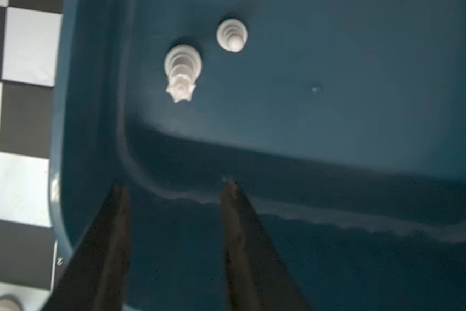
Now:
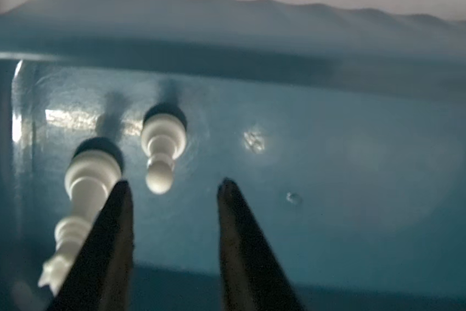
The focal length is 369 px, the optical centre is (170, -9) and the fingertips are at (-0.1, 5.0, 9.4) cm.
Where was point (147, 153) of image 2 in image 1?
[222, 42]
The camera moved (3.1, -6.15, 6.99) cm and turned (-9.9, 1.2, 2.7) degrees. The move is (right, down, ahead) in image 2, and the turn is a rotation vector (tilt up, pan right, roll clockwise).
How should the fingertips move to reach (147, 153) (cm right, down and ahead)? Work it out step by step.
Match in image 1: (222, 42)
Lens distortion: small
With the camera's turn undone = (222, 42) rotated by (9.9, -1.2, -2.7) degrees = (215, -24)
Parallax in y = -24 - 153 = -177 px
Pixels from centre = -24 - (-9) = -15 px
Depth = (focal length * move down - pixels from centre * move ahead) / parallax = (369 * (-6.15) - (-15) * 6.99) / (-177) = (-2269.35 - (-104.85)) / (-177) = -2164.5 / (-177) = 12.2 cm
Right of the camera ~ -0.8 cm
Down from the camera ~ 5.0 cm
From the fingertips = (right, down, depth) - fingertips = (-0.8, 5.0, 12.2) - (-0.1, 5.0, 9.4) = (-0.7, 0.0, 2.8) cm
Would the fingertips close on that exact spot? no
